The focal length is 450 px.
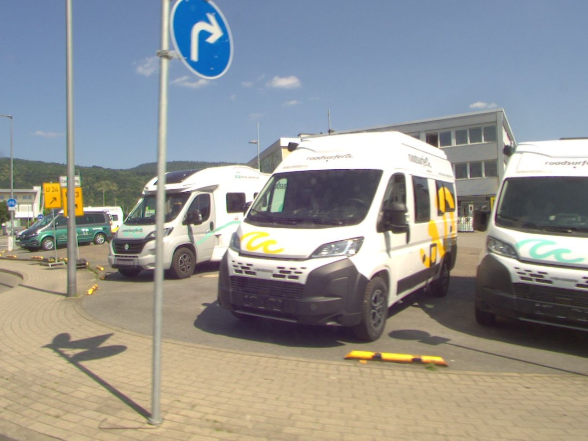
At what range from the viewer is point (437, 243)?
7522 millimetres

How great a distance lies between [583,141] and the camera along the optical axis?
6735 millimetres

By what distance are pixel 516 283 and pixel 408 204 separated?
1.60m

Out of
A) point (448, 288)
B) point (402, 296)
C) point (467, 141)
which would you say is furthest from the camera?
point (467, 141)

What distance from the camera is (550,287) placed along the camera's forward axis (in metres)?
5.19

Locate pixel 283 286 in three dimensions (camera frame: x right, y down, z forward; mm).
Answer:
(-115, 703, 4969)

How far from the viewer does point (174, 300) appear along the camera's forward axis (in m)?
7.69

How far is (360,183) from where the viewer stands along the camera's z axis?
888 cm

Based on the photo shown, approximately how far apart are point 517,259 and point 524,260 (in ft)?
0.32

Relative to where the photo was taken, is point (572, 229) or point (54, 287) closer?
point (572, 229)

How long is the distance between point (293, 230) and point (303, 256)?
45 cm

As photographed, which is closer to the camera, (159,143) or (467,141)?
(159,143)

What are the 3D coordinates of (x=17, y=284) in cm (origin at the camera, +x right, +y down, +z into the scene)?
(-738, 165, 1170)

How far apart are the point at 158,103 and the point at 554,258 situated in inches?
185

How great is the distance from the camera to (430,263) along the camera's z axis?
7.12 meters

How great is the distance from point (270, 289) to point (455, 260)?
16.1 ft

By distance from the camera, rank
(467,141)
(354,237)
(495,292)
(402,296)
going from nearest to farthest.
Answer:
(354,237)
(495,292)
(402,296)
(467,141)

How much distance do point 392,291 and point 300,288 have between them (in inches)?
57.1

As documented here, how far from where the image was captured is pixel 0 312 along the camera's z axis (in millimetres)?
7055

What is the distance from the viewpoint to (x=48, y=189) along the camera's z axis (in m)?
16.3

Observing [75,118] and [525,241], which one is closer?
[525,241]

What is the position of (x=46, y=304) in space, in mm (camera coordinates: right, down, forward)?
(-4290, 1400, 7635)

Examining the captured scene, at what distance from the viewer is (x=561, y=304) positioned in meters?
5.11
